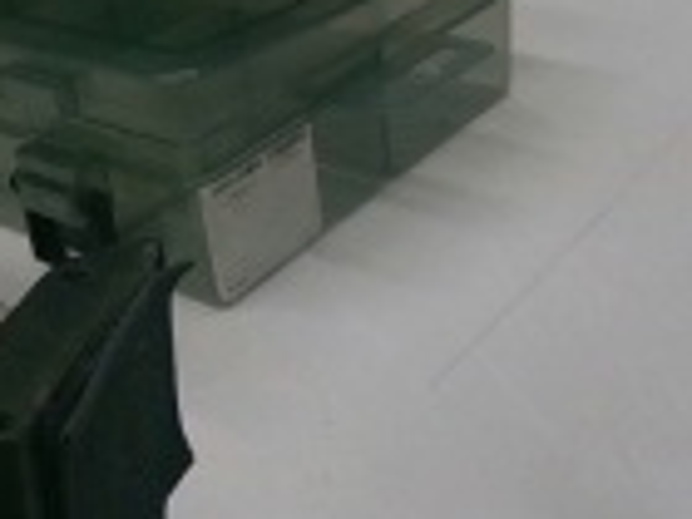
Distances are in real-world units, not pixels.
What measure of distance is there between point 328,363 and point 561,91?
13.3cm

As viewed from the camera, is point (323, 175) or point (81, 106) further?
point (323, 175)

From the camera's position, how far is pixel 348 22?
24.0 centimetres

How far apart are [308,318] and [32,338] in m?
0.148

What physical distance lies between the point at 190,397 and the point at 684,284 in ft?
0.347

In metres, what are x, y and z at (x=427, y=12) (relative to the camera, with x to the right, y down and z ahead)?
(0.020, -0.060, 0.263)

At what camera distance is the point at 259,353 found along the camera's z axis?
223mm

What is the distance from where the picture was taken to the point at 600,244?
242mm

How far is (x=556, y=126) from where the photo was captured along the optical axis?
292 millimetres

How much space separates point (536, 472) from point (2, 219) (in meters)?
0.158

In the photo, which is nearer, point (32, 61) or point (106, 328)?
point (106, 328)

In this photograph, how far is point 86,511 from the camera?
0.254ft

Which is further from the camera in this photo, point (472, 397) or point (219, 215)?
point (219, 215)

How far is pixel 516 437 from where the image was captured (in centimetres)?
19.3

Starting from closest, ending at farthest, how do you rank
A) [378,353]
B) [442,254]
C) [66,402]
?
[66,402] < [378,353] < [442,254]

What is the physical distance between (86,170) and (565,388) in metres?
0.110

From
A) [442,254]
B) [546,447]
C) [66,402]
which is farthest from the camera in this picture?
[442,254]

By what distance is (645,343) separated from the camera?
8.28 inches

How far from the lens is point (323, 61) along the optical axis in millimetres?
237

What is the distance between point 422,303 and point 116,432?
15.1 cm

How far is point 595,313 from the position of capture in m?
0.220

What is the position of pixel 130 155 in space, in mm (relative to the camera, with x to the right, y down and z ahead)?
(-44, -21, 223)

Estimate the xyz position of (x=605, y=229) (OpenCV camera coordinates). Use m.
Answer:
(0.060, -0.007, 0.247)
